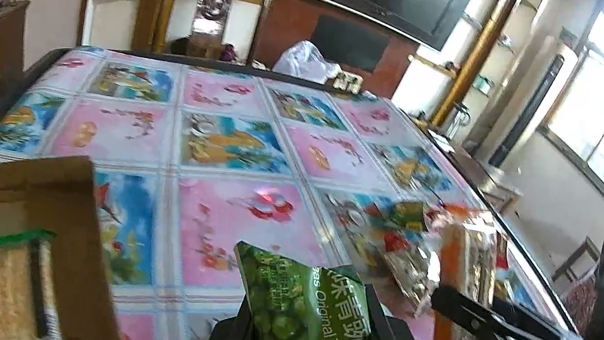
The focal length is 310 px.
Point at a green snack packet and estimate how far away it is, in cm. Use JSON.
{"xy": [311, 314], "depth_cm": 9.1}
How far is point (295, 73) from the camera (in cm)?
137.0
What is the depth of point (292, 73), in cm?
136.4
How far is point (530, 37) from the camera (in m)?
1.966
